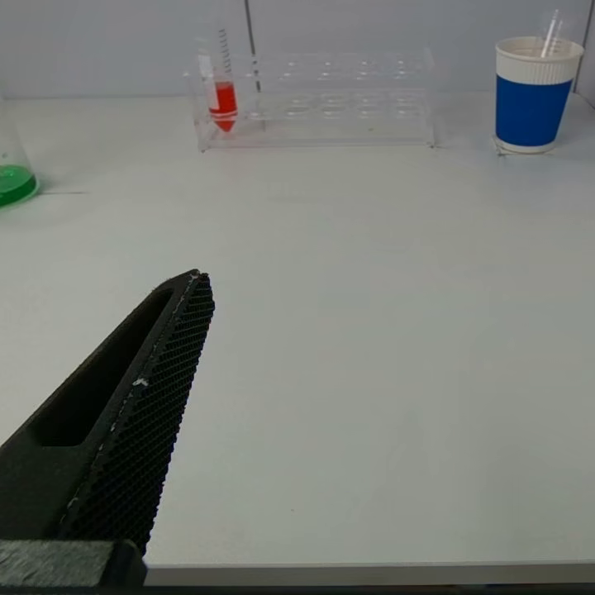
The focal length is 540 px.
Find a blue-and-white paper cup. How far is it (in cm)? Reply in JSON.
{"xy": [533, 85], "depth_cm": 47.3}
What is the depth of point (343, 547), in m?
0.218
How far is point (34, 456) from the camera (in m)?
0.074
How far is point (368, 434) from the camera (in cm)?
26.3
